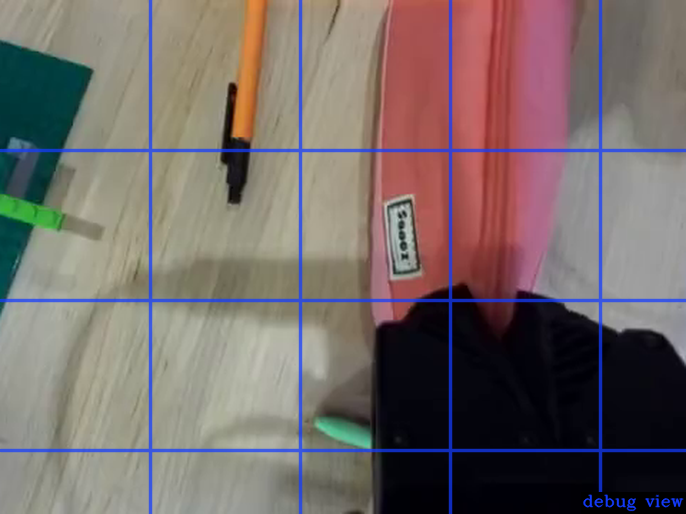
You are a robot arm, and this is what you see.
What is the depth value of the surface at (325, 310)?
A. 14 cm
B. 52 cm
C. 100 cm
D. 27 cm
D. 27 cm
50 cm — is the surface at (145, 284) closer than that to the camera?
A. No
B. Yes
B. Yes
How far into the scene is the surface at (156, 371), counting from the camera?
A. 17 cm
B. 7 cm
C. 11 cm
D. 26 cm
D. 26 cm
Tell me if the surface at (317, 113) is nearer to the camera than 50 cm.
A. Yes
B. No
A. Yes
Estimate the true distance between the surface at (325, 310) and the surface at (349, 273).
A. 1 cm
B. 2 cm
B. 2 cm
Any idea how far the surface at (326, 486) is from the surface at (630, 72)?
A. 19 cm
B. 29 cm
B. 29 cm
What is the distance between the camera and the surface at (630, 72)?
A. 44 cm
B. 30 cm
B. 30 cm
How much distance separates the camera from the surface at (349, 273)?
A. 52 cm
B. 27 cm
B. 27 cm
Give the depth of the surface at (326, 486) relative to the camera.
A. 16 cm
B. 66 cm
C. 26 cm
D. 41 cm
C. 26 cm
